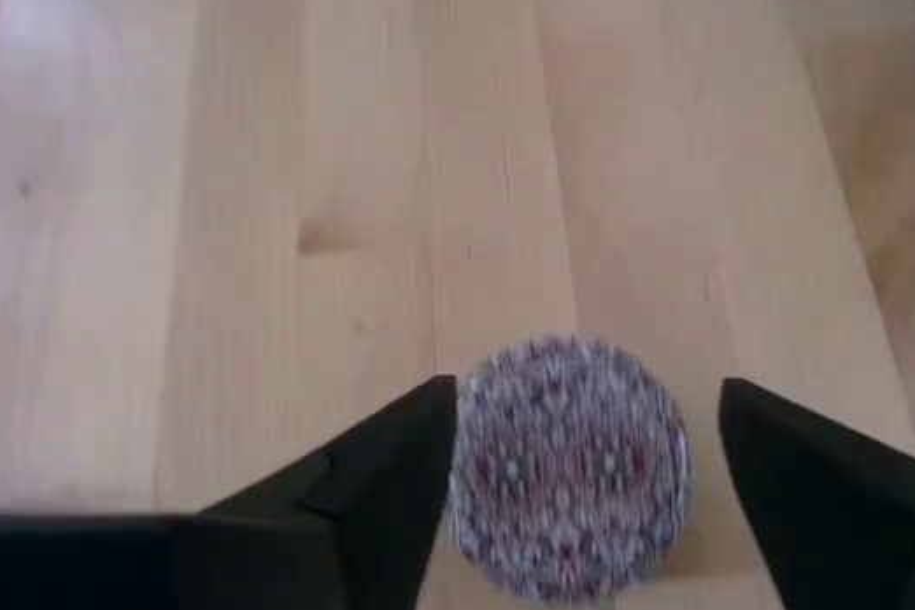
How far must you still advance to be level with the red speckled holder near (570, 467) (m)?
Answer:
0.006 m ahead.
